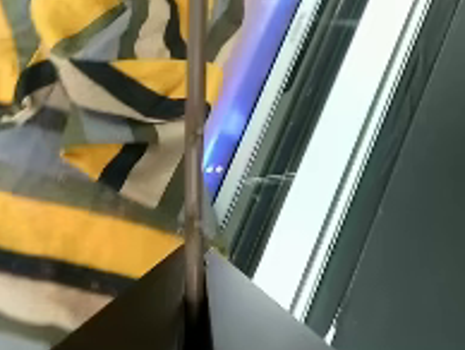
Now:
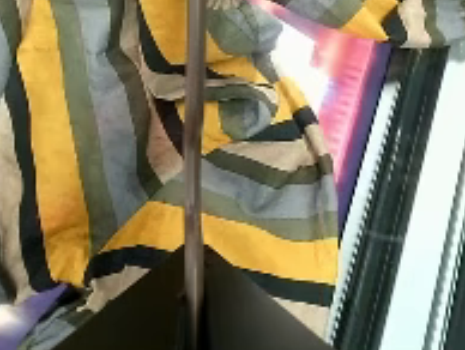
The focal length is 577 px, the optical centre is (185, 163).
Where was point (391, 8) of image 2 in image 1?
out of view
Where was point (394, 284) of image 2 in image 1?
out of view
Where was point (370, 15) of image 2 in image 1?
out of view
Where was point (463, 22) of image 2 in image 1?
out of view
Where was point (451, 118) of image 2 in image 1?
out of view
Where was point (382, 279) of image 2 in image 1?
out of view
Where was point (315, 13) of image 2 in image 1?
out of view
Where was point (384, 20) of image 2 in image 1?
out of view
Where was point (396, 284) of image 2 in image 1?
out of view
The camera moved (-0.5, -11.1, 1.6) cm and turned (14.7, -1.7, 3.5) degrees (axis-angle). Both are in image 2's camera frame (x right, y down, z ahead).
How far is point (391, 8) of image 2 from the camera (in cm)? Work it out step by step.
In image 1: out of view, so can't triangulate
Depth by eye ≈ 42.8 cm
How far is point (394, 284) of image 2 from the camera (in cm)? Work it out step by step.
In image 1: out of view, so can't triangulate
Depth by eye ≈ 38.2 cm
